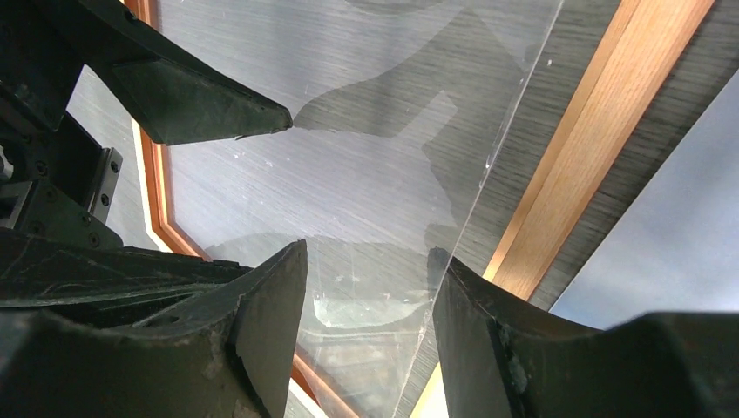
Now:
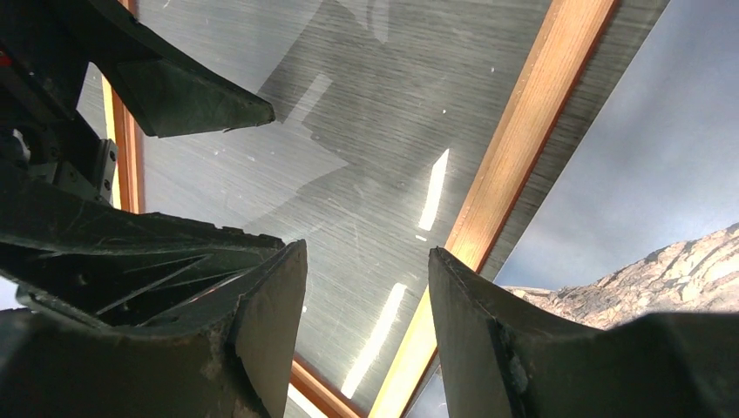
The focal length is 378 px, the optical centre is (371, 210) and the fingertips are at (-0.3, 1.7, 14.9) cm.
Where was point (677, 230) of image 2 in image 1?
out of view
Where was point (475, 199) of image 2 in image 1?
[525, 222]
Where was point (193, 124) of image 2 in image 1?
[201, 130]
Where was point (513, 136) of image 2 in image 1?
[576, 149]
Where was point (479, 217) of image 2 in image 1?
[530, 243]
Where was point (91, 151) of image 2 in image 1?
[91, 160]
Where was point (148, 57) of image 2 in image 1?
[145, 58]
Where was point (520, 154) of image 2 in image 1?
[586, 171]
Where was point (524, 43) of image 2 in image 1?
[594, 28]
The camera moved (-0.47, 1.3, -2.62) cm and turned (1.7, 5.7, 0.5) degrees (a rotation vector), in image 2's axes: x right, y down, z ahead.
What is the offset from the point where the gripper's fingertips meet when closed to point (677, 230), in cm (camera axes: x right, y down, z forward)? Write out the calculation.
Same point in image 1: out of view, so can't triangulate
Depth ≈ 13.6 cm
Right of the camera ≈ 11.2 cm
Down from the camera ≈ 0.7 cm
From the fingertips = (right, down, depth) − fingertips = (11.2, 0.7, 13.6) − (-0.3, 1.7, 14.9) = (11.5, -1.0, -1.3) cm
Would the fingertips close on that exact spot? no
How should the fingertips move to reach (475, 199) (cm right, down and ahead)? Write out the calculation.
Same point in image 1: (525, 222)
Lens distortion: small
With the camera's turn undone = (525, 222) rotated by (-1.7, -5.7, -0.5) degrees = (483, 232)
Parallax in y = 232 − 199 = 33 px
Pixels from centre = 232 − 210 = 22 px
Depth = (focal length × move down − pixels from centre × move ahead) / parallax = (378 × 1.3 − 22 × (-2.62)) / 33 = (491.4 − (-57.64)) / 33 = 549.04 / 33 = 16.6 cm
Right of the camera = (x − centre x) × depth / focal length = (475 − 371) × 16.6 / 378 = 4.6 cm
Down from the camera = (y − centre y) × depth / focal length = (199 − 210) × 16.6 / 378 = -0.5 cm
From the fingertips = (right, down, depth) − fingertips = (4.6, -0.5, 16.6) − (-0.3, 1.7, 14.9) = (4.9, -2.2, 1.7) cm
Would the fingertips close on that exact spot? no
